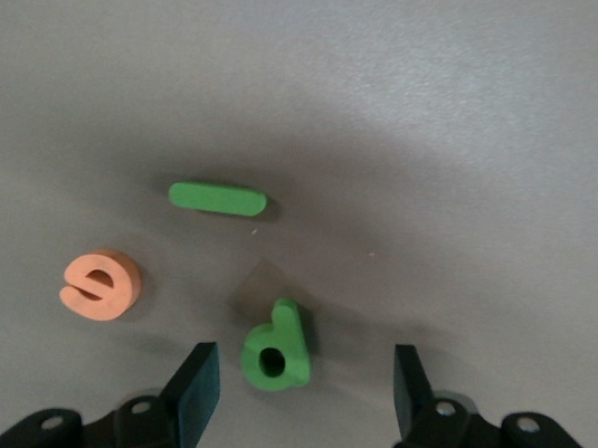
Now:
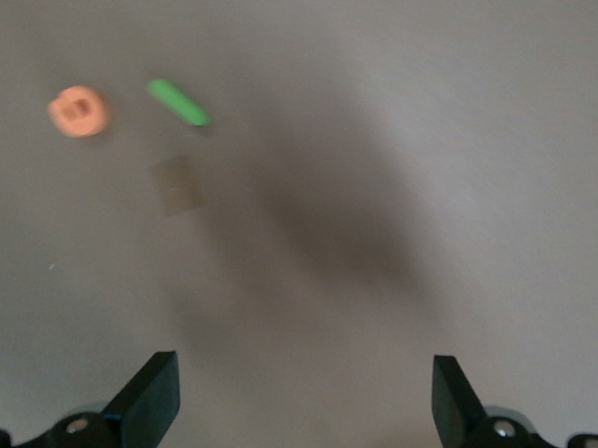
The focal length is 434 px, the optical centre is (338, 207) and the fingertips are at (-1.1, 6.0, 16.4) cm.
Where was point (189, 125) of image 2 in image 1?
[248, 218]
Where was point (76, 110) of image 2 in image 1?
[95, 286]
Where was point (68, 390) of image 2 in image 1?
out of view
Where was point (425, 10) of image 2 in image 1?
out of view
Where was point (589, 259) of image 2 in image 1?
out of view
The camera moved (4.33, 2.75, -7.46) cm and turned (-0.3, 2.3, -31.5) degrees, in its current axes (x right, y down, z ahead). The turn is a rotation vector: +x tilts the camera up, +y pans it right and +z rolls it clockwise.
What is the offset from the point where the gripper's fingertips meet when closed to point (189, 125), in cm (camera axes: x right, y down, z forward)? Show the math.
Match in image 1: (248, 218)
Lens distortion: small
Corrected for the turn = (248, 218) rotated by (0.3, -2.3, 31.5) degrees = (239, 162)
Shift in x = 239 − 189 = 50 px
Pixels from centre = 239 − 338 = -99 px
Depth = (focal length × move right − pixels from centre × move ahead) / shift = (434 × 4.33 − (-99) × (-7.46)) / 50 = (1879.22 − 738.54) / 50 = 1140.68 / 50 = 22.8 cm
Right of the camera = (x − centre x) × depth / focal length = (189 − 338) × 22.8 / 434 = -7.8 cm
Down from the camera = (y − centre y) × depth / focal length = (125 − 207) × 22.8 / 434 = -4.3 cm
From the fingertips = (right, down, depth) − fingertips = (-7.8, -4.3, 22.8) − (-1.1, 6.0, 16.4) = (-6.7, -10.3, 6.4) cm
If I closed now, would that point be between the fingertips? no
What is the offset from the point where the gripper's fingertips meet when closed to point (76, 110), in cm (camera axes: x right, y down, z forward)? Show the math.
Match in image 1: (95, 286)
Lens distortion: small
Corrected for the turn = (95, 286) rotated by (0.3, -2.3, 31.5) degrees = (67, 139)
Shift in y = 139 − 110 = 29 px
Pixels from centre = 139 − 207 = -68 px
Depth = (focal length × move down − pixels from centre × move ahead) / shift = (434 × 2.75 − (-68) × (-7.46)) / 29 = (1193.5 − 507.28) / 29 = 686.22 / 29 = 23.7 cm
Right of the camera ≈ -14.5 cm
Down from the camera ≈ -5.4 cm
From the fingertips = (right, down, depth) − fingertips = (-14.5, -5.4, 23.7) − (-1.1, 6.0, 16.4) = (-13.4, -11.4, 7.3) cm
If I closed now, would that point be between the fingertips? no
